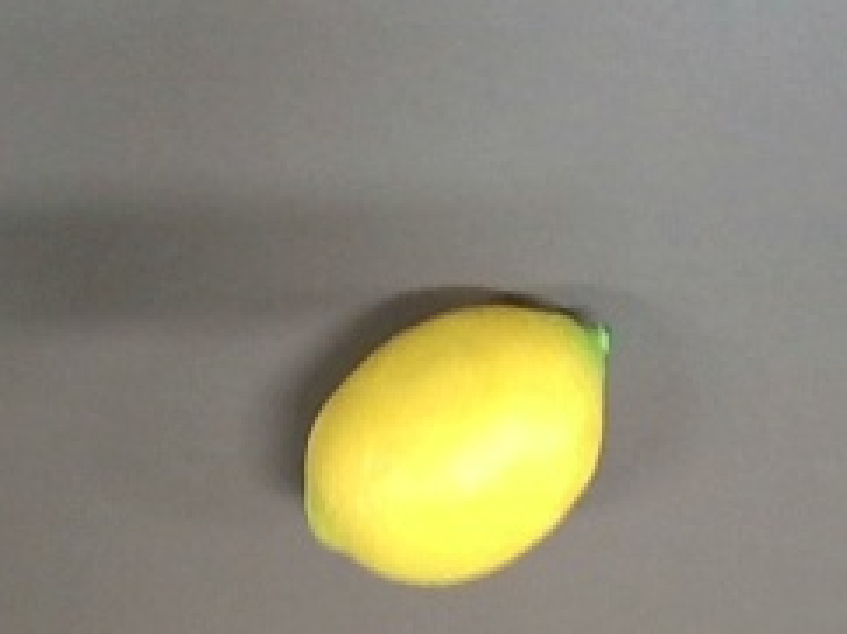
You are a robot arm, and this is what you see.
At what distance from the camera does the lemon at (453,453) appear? About 32.8 cm.
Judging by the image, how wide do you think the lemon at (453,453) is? About 7.3 cm.
